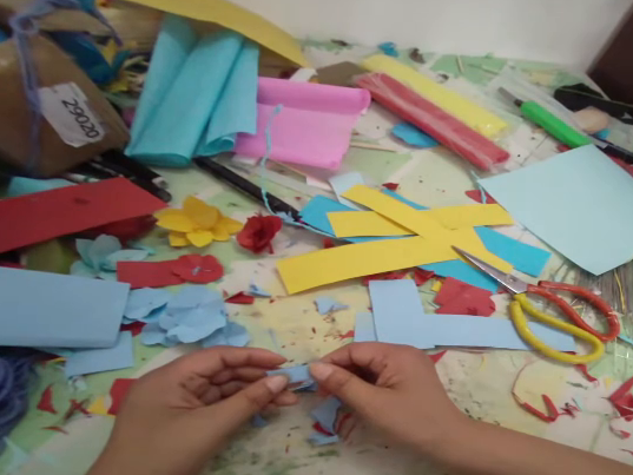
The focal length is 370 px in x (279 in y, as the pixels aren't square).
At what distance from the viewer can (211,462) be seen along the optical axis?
0.805ft

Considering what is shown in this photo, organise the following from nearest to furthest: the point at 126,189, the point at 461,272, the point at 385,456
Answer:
the point at 385,456
the point at 461,272
the point at 126,189

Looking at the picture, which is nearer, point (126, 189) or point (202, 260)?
point (202, 260)

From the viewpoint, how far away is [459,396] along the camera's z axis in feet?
0.848

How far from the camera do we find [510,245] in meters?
0.372

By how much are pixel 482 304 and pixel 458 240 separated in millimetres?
98

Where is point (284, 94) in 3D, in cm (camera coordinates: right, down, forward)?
(-2.5, -20.5, 49.4)

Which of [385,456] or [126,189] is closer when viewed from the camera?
[385,456]

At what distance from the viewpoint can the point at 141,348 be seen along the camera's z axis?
0.316m

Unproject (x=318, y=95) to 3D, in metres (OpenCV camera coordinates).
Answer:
(0.012, -0.205, 0.482)

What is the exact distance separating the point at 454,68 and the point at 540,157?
0.293 meters

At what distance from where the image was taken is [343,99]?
0.470 metres

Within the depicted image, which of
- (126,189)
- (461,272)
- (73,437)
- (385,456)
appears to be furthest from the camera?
(126,189)

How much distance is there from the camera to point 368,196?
1.400 feet

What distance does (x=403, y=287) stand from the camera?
1.114 ft

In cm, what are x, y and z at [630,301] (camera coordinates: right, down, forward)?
(33.1, 8.3, 31.5)

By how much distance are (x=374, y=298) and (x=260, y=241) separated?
0.123 meters

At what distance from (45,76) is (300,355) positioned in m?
0.349

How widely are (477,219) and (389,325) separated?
198mm

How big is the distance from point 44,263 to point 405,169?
0.365 meters

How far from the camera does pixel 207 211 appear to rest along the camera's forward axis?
38.1cm

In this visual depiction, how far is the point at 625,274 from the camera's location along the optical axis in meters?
0.341
